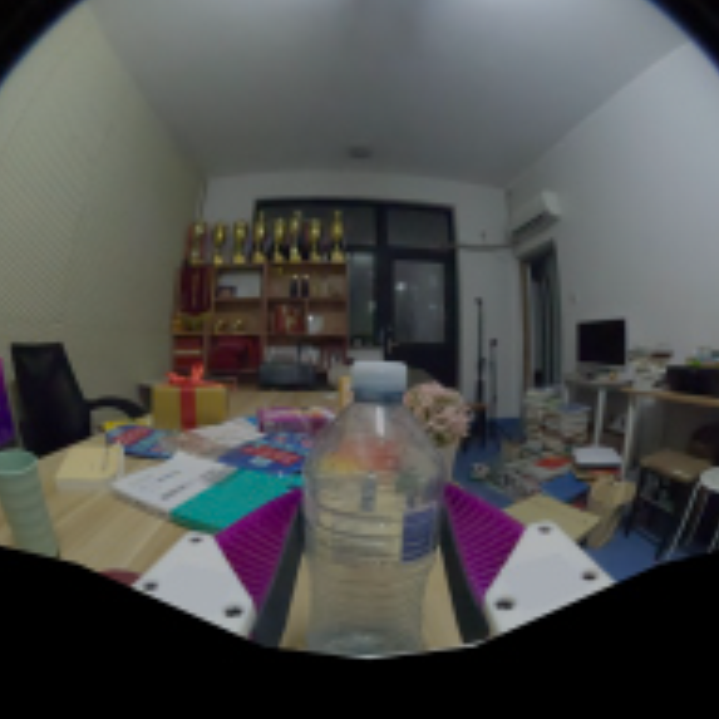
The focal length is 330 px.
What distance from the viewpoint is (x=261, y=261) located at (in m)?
3.175

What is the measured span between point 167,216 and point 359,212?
82.87 inches

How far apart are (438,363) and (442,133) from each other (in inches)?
97.30

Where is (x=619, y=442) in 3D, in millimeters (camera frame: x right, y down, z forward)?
(1736, 560, 1629)

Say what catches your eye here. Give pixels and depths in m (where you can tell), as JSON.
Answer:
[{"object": "monitor", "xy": [604, 340], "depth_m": 2.028}, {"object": "light wooden tabletop", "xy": [99, 528]}, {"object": "dark doorway", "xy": [419, 299], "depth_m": 3.592}, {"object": "pale green cup", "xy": [24, 498]}]

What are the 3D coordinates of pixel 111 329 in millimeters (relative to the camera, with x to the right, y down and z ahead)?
(-1892, -227, 1949)

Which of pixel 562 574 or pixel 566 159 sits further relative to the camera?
pixel 566 159

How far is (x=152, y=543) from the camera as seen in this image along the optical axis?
263 mm

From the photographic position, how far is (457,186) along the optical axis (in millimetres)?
3525

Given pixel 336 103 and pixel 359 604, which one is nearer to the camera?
pixel 359 604

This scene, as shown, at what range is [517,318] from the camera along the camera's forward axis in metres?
3.655

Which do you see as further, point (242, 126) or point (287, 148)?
point (287, 148)

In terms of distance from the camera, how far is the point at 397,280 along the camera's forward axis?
3561 millimetres

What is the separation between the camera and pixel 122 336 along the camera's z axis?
2.123m

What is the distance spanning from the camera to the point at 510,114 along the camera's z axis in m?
1.997

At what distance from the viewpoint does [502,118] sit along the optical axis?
2.082 meters

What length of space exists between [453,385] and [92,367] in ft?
11.642

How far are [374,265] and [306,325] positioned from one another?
3.350 feet
